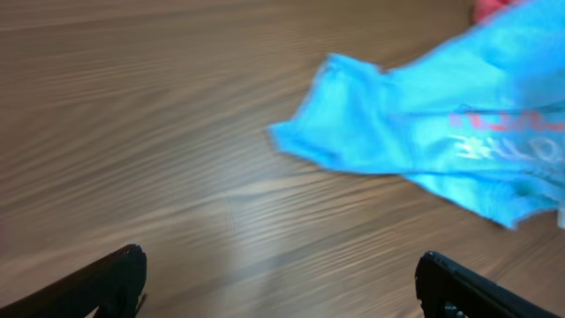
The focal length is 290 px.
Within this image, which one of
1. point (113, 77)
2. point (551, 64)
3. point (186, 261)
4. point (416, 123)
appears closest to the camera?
point (186, 261)

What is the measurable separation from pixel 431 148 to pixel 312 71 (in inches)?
6.45

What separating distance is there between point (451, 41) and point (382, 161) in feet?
0.734

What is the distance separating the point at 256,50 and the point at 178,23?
89 mm

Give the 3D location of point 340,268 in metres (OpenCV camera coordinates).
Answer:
(0.055, 0.105, 0.279)

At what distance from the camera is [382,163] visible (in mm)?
314

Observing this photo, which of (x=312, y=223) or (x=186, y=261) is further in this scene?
(x=312, y=223)

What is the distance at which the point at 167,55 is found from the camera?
30.0 centimetres

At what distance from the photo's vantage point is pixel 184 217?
0.261 m

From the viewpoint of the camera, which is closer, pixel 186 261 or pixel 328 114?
pixel 186 261

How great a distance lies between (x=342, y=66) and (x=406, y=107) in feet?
0.303

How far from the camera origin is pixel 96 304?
0.072m

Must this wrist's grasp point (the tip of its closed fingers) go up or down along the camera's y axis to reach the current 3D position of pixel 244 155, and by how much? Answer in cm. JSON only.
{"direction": "up", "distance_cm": 3.8}

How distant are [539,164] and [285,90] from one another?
322 millimetres

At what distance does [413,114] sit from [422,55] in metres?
0.094

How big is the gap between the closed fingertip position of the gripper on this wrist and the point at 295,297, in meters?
0.192

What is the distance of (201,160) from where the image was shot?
0.913 ft

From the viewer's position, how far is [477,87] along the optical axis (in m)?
0.373

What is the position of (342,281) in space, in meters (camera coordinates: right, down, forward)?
(0.056, 0.117, 0.276)

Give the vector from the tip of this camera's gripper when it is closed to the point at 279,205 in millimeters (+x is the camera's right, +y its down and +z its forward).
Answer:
(-3, 11, 187)

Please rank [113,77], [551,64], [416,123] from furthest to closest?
[551,64]
[416,123]
[113,77]

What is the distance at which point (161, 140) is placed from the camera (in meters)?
0.275

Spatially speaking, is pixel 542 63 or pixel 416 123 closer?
pixel 416 123

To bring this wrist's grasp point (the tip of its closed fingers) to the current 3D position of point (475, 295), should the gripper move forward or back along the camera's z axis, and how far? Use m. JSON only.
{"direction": "back", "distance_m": 0.027}

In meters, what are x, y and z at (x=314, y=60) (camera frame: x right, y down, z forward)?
(0.037, -0.117, 0.338)

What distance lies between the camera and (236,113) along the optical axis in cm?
29.9

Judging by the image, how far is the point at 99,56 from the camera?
28.4 centimetres
